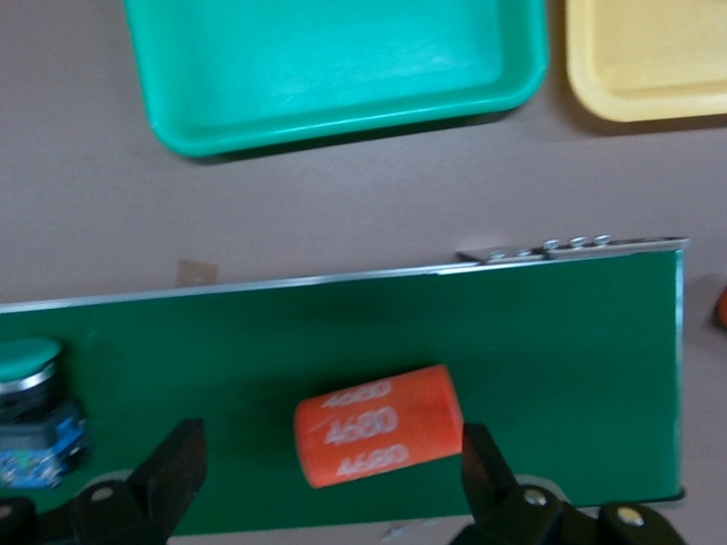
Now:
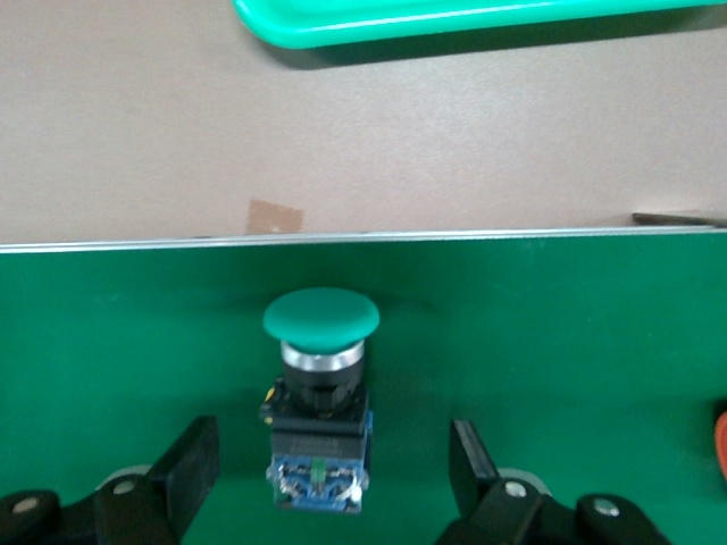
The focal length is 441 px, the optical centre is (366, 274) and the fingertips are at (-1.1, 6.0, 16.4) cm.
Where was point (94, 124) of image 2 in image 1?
[57, 211]
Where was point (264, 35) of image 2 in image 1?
[175, 148]
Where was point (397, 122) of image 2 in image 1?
[280, 198]
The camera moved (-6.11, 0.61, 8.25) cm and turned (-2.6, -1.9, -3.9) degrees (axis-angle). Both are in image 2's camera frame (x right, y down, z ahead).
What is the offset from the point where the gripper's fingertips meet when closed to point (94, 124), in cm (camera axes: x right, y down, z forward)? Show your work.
Same point in image 1: (57, 211)
Lens distortion: small
With the camera's turn undone = (57, 211) rotated by (2.6, 1.9, 3.9) degrees = (81, 172)
Parallax in y = 172 − 124 = 48 px
Pixels from centre = 172 − 274 = -102 px
Depth = (focal length × move down − pixels from centre × move ahead) / parallax = (441 × 0.61 − (-102) × 8.25) / 48 = (269.01 − (-841.5)) / 48 = 1110.51 / 48 = 23.1 cm
Right of the camera ≈ -14.4 cm
Down from the camera ≈ -8.0 cm
Offset = (right, down, depth) − fingertips = (-14.4, -8.0, 23.1) − (-1.1, 6.0, 16.4) = (-13.3, -14.0, 6.7) cm
Would closing now pinch that exact spot? no
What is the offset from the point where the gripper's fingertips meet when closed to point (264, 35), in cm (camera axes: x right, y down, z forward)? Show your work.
Same point in image 1: (175, 148)
Lens distortion: small
With the camera's turn undone = (175, 148) rotated by (2.6, 1.9, 3.9) degrees = (199, 116)
Parallax in y = 116 − 35 = 81 px
Pixels from centre = 116 − 274 = -158 px
Depth = (focal length × move down − pixels from centre × move ahead) / parallax = (441 × 0.61 − (-158) × 8.25) / 81 = (269.01 − (-1303.5)) / 81 = 1572.51 / 81 = 19.4 cm
Right of the camera = (x − centre x) × depth / focal length = (264 − 366) × 19.4 / 441 = -4.5 cm
Down from the camera = (y − centre y) × depth / focal length = (35 − 274) × 19.4 / 441 = -10.5 cm
Offset = (right, down, depth) − fingertips = (-4.5, -10.5, 19.4) − (-1.1, 6.0, 16.4) = (-3.4, -16.5, 3.0) cm
Would closing now pinch that exact spot? no
